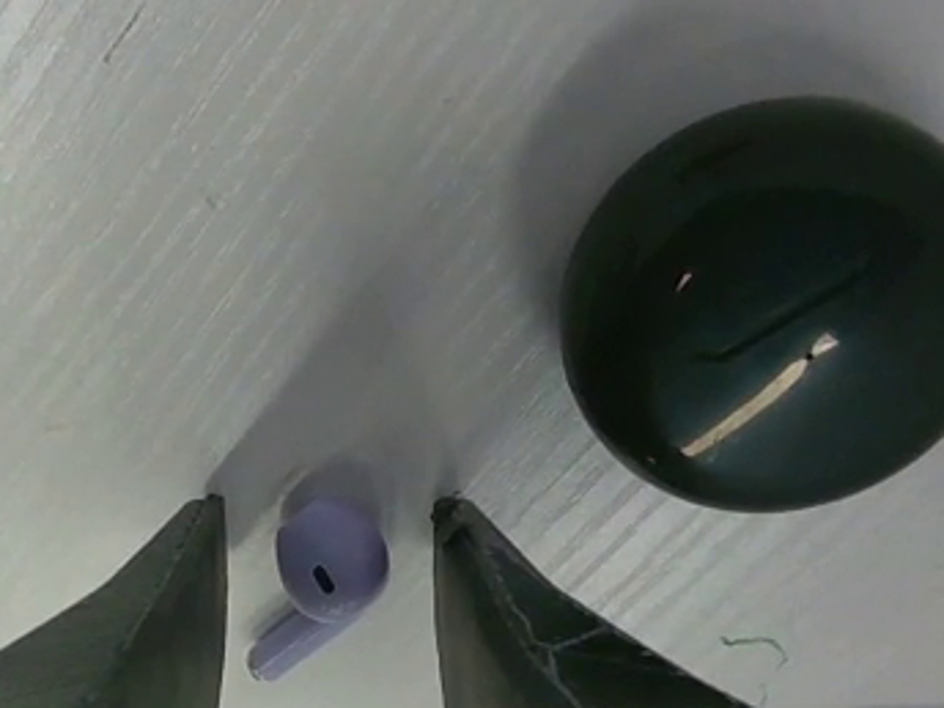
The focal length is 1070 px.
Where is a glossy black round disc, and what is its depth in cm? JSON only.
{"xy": [791, 284], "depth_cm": 11.3}
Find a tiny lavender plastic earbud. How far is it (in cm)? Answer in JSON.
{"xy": [333, 561], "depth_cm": 14.3}
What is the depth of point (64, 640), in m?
0.094
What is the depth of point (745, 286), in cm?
11.4
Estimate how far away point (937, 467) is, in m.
0.145
